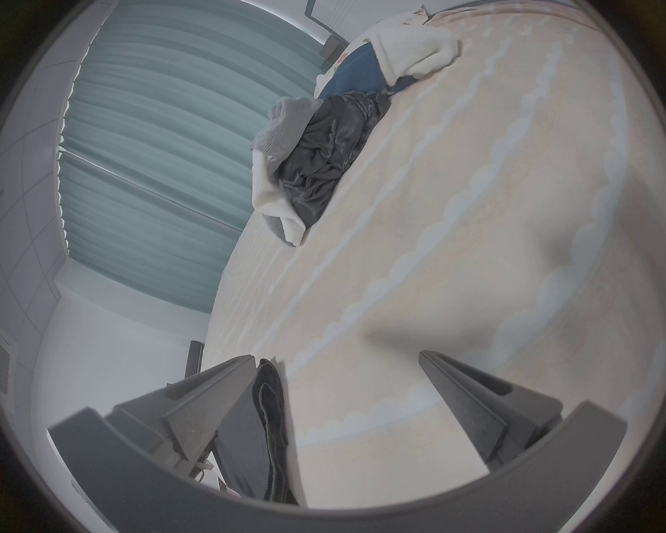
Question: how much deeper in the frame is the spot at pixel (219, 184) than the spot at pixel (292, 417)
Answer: 45.2 inches

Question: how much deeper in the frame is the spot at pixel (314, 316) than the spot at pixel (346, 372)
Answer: 2.3 inches

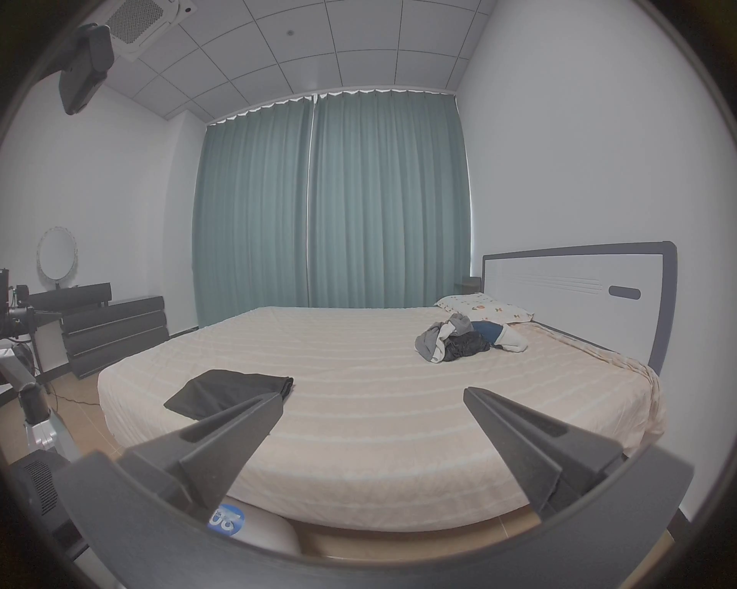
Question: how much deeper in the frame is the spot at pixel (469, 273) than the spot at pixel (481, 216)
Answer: 13.4 inches

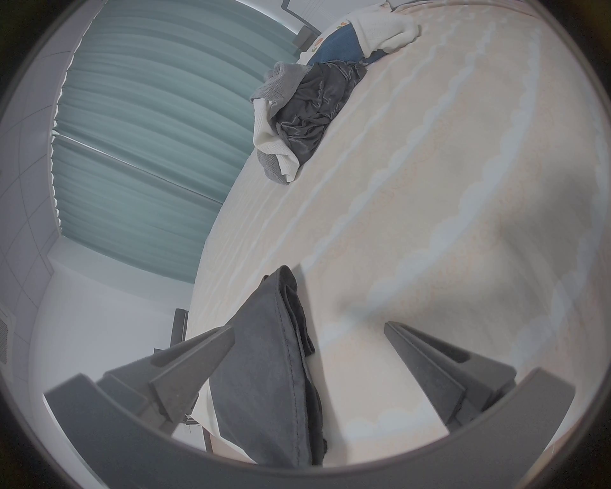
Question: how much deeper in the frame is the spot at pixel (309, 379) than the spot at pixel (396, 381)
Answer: 1.4 inches

